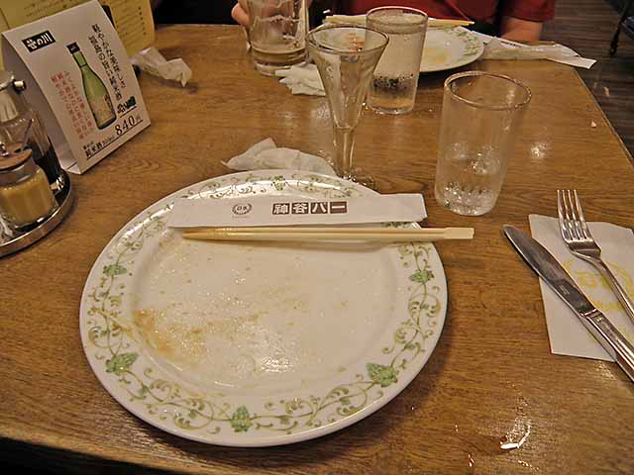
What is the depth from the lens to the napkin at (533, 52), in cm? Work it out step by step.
Opposite edges: (483, 46), (596, 61)
True size across the view: about 16.4 cm
Size in pixels = sqrt((596 - 483)^2 + (61 - 46)^2) = 114 px
Focal length: about 480 px
Distance = focal length * true size / size in pixels = 480 * 16.4 / 114 = 69.1 cm
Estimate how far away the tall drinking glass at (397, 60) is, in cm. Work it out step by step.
Opposite edges: (397, 6), (397, 114)
True size across the view: about 12.5 cm
Size in pixels = 114 - 6 = 108 px
Distance = focal length * true size / size in pixels = 480 * 12.5 / 108 = 55.6 cm
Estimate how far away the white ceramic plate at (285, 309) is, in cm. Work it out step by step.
Opposite edges: (80, 302), (448, 302)
True size across the view: about 26.6 cm
Size in pixels = 448 - 80 = 368 px
Distance = focal length * true size / size in pixels = 480 * 26.6 / 368 = 34.7 cm
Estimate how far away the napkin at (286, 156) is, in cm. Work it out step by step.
Opposite edges: (223, 163), (333, 168)
True size across the view: about 10.7 cm
Size in pixels = sqrt((333 - 223)^2 + (168 - 163)^2) = 110 px
Distance = focal length * true size / size in pixels = 480 * 10.7 / 110 = 46.7 cm
